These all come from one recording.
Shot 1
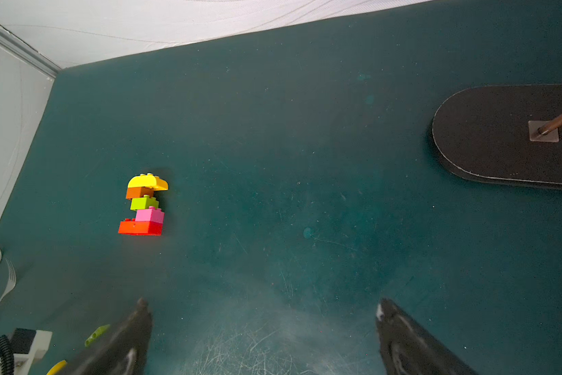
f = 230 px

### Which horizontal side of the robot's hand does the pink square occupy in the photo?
left

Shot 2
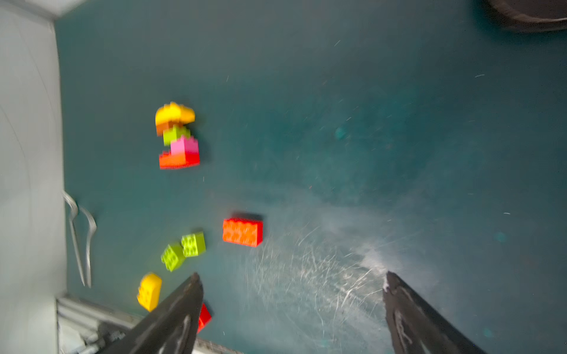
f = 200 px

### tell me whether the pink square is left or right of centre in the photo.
left

